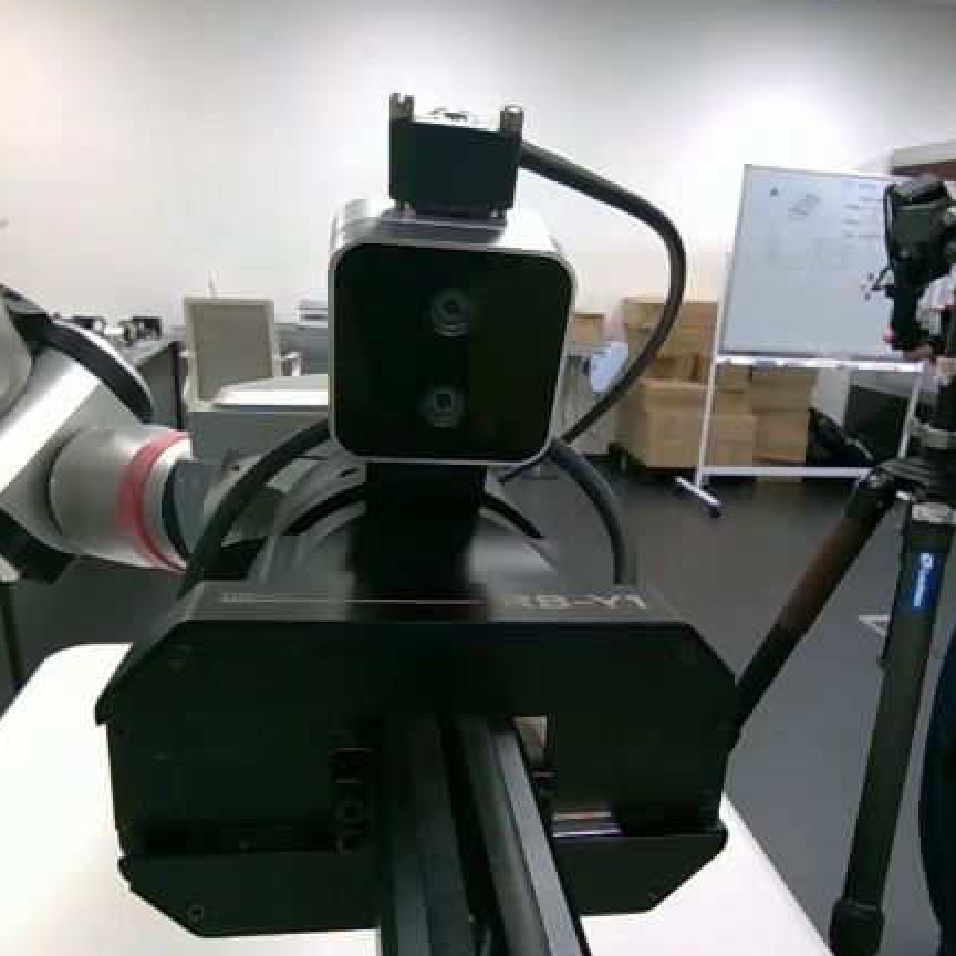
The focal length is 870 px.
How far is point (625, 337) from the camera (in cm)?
505.9
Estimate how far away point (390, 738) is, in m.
0.150
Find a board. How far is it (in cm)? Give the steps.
Location: (799, 262)
Endpoints: (808, 353), (815, 174)
Size in pixels = √((815 - 808)² + (353 - 174)²) = 179 px
Physical size ≈ 84.3 cm
Depth = focal length · physical size / size in pixels = 870 · 84.3 / 179 = 409.7 cm
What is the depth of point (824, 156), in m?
4.971
